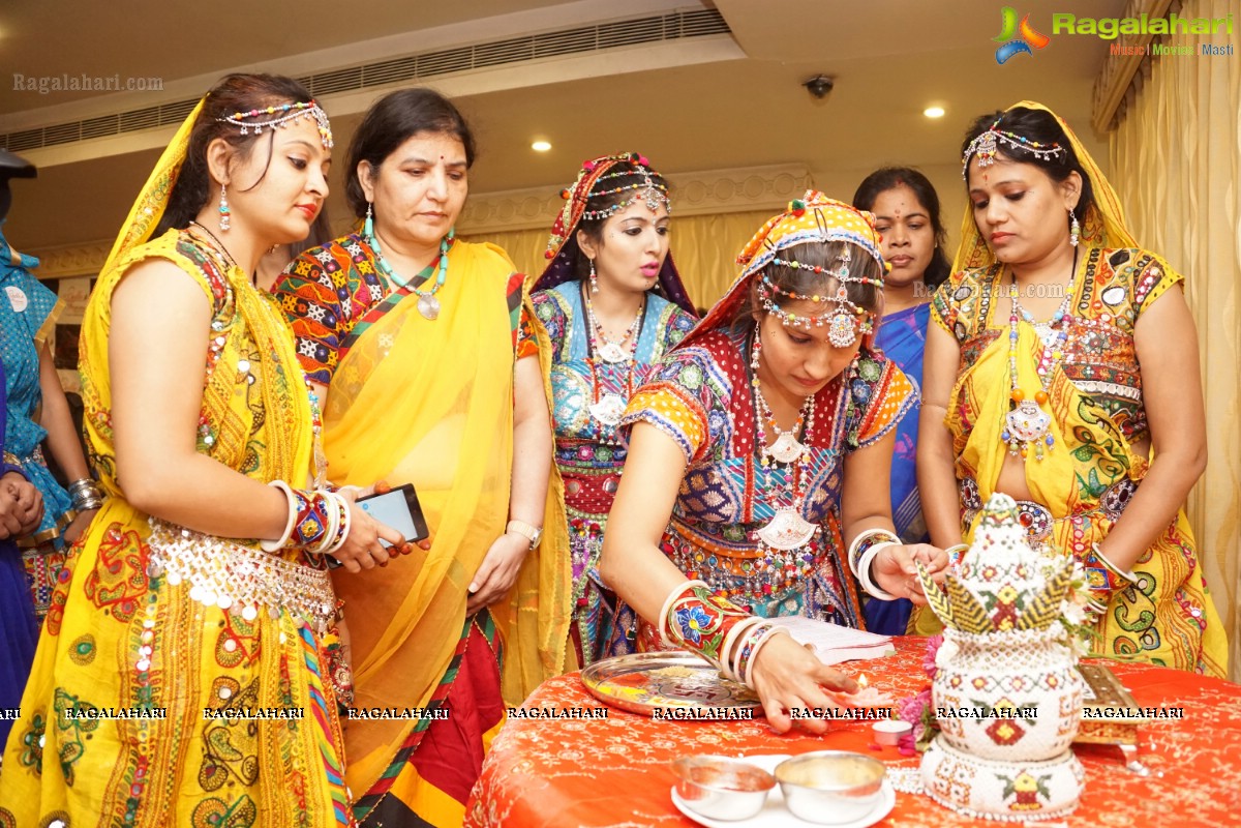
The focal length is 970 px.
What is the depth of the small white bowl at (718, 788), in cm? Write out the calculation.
Edge pixels: (674, 768), (775, 784)
Actual span ≈ 10.3 cm
Span in pixels = √((775 − 674)² + (784 − 768)²) = 102 px
Depth = focal length × actual span ÷ span in pixels = 970 × 10.3 ÷ 102 = 98.0 cm
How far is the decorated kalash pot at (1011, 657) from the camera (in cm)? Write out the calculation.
Edge pixels: (1001, 493), (1003, 820)
Actual span ≈ 33.6 cm
Span in pixels = √((1003 − 1001)² + (820 − 493)²) = 327 px
Depth = focal length × actual span ÷ span in pixels = 970 × 33.6 ÷ 327 = 99.7 cm
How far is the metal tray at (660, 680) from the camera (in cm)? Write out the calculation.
Edge pixels: (588, 691), (754, 691)
Actual span ≈ 24.4 cm
Span in pixels = 754 − 588 = 166 px
Depth = focal length × actual span ÷ span in pixels = 970 × 24.4 ÷ 166 = 142.6 cm
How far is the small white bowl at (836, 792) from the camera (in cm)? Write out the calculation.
Edge pixels: (774, 776), (885, 776)
Actual span ≈ 11.2 cm
Span in pixels = 885 − 774 = 111 px
Depth = focal length × actual span ÷ span in pixels = 970 × 11.2 ÷ 111 = 97.9 cm
